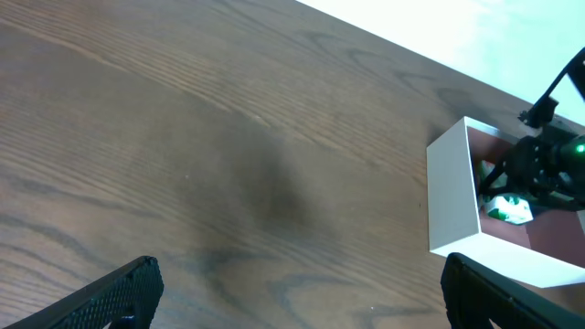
| the container seen at x=452, y=196 camera distance | 40.9 cm |
| straight-line distance the spot at x=259, y=276 to the spot at x=551, y=150 | 37.0 cm |
| range to the spot at x=541, y=158 | 35.0 cm |
| the spot at x=551, y=150 or the spot at x=351, y=113 farther away | the spot at x=351, y=113 |
